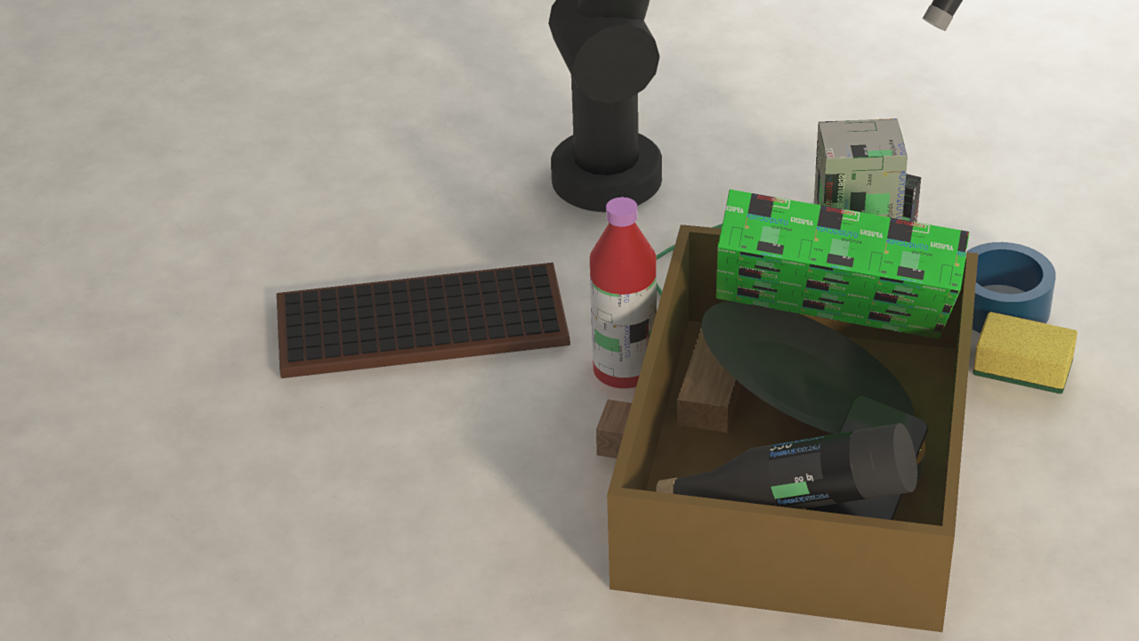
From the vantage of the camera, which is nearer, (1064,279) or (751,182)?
(1064,279)

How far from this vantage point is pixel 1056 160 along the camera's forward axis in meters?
2.348

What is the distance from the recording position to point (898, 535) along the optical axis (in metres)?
1.734

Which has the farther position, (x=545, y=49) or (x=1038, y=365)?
(x=545, y=49)

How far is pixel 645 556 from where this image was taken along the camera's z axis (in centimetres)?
181.4

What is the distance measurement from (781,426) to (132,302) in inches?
28.38

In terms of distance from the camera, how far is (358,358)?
2.093 meters

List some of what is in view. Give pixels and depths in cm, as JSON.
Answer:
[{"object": "bottle", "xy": [811, 471], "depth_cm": 175.3}, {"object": "plate", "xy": [798, 363], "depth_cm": 199.6}]

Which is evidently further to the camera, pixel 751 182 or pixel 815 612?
pixel 751 182

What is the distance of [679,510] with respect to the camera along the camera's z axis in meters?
1.768

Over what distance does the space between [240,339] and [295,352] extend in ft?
0.261

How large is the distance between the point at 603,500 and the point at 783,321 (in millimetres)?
270

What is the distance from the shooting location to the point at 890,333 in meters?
2.095

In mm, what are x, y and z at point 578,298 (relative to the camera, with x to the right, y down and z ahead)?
(10, -23, 2179)

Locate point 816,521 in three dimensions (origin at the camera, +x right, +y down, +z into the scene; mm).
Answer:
(212, 172, 1743)

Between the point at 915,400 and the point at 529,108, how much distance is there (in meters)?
0.679

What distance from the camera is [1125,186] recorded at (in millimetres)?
2304

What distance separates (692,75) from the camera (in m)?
2.514
